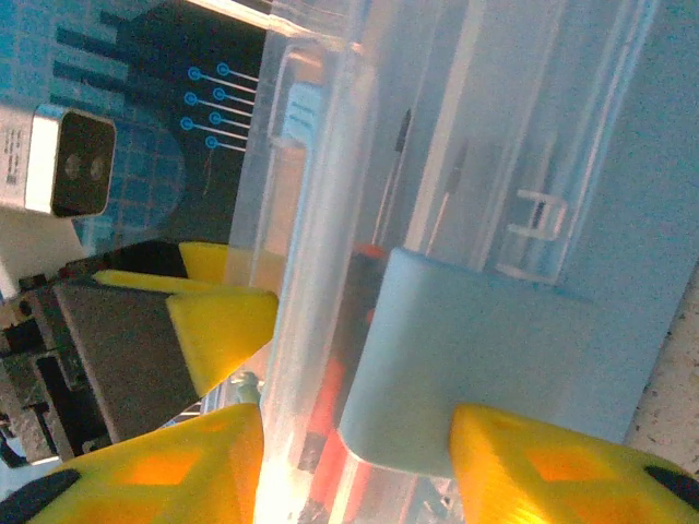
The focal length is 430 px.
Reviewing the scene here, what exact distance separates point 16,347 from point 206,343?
68 mm

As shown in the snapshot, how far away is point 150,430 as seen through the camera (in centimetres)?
13.7

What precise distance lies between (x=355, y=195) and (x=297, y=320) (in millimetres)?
32

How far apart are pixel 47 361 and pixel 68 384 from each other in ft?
0.034

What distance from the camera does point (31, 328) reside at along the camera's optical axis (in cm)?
14.4

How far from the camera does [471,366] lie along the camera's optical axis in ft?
0.288

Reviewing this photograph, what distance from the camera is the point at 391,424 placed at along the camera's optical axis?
90 millimetres

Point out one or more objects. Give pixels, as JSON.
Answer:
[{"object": "smooth blue handle", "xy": [492, 350]}]

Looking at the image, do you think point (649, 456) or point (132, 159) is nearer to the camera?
point (649, 456)

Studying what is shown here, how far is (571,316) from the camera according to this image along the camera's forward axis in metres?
0.095

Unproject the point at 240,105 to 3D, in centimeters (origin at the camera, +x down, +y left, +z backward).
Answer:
(-25.2, 17.2, -66.6)

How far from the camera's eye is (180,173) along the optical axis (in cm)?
64.8

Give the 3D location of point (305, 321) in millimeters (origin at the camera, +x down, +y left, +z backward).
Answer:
(13, 10, -98)

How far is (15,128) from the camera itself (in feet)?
0.487

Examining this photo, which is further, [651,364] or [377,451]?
[651,364]

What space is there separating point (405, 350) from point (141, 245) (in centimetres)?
17.9

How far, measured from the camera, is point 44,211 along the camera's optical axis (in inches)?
6.05

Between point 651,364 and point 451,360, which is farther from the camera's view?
point 651,364
